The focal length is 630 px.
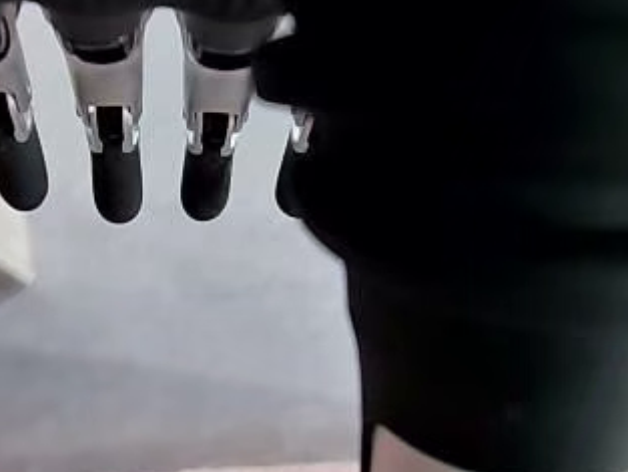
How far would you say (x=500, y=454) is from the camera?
0.066 metres

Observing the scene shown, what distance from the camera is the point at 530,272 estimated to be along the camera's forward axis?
0.057 m

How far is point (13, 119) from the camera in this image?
136mm

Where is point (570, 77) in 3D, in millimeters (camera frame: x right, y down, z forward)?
(18, -11, 53)

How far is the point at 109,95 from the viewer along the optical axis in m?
0.146

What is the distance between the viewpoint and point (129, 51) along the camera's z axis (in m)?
0.138

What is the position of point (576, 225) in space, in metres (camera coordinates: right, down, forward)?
(0.021, 0.000, 0.057)

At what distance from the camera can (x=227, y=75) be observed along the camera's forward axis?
5.42 inches

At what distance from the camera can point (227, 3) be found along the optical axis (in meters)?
0.081

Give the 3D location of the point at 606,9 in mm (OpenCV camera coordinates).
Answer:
(19, -15, 51)

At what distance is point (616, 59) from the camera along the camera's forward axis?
2.05 inches

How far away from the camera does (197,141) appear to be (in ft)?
0.523
